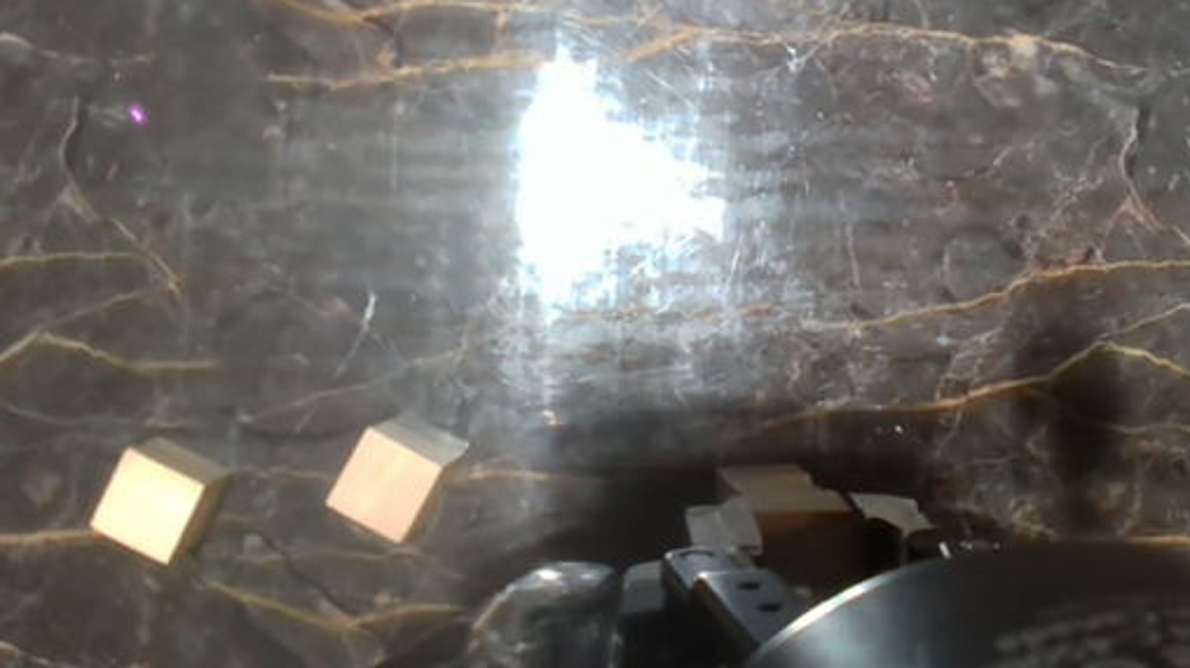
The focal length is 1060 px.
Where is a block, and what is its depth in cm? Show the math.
Pixel: (160, 502)
Edge pixels: (136, 551), (184, 450)
Apparent span = sqrt((184 - 136)**2 + (551 - 450)**2) = 112 px
True span ~ 2.4 cm
Depth = focal length * true span / apparent span = 1060 * 2.4 / 112 = 22.7 cm
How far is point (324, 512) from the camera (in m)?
0.258
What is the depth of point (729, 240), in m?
0.259
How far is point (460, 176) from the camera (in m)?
0.259
